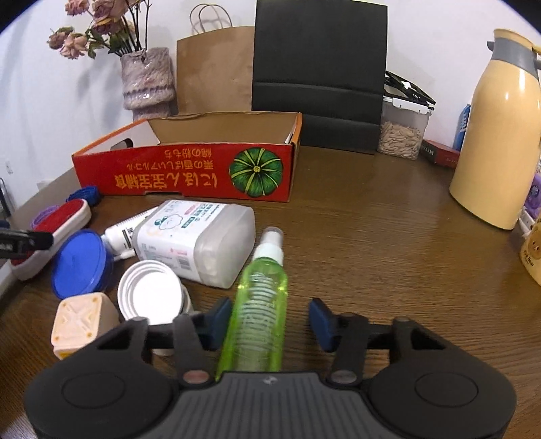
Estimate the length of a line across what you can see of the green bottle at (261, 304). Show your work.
Actual size ≈ 2.7 cm
Endpoints: (235, 301), (286, 307)
Size in the image = sqrt((286 - 235)^2 + (307 - 301)^2) = 51 px
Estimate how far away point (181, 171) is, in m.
0.270
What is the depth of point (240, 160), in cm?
25.5
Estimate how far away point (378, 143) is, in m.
0.453
